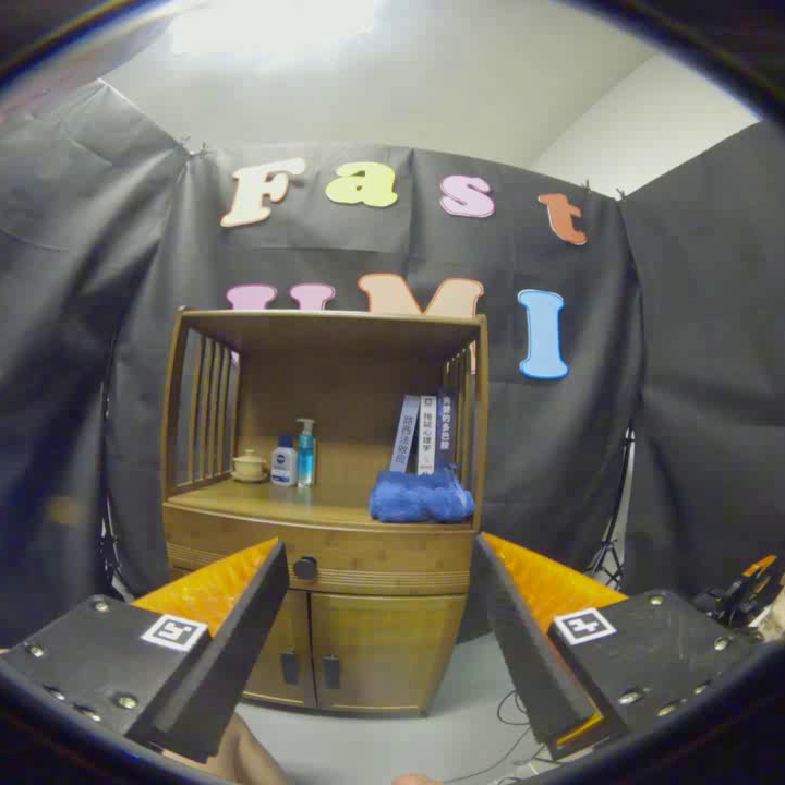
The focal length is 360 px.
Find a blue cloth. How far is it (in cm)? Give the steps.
Position in the image: (410, 497)
Opposite edges: (371, 494), (470, 494)
Span in the image = 470 - 371 = 99 px
True span: about 16.3 cm
Depth = focal length * true span / span in the image = 360 * 16.3 / 99 = 59.3 cm
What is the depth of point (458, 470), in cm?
68.3
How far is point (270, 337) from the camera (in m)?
0.739
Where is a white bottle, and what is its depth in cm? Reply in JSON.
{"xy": [284, 456], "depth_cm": 81.3}
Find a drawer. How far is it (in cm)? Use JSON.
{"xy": [390, 559], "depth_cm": 52.4}
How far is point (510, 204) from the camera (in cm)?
102.7
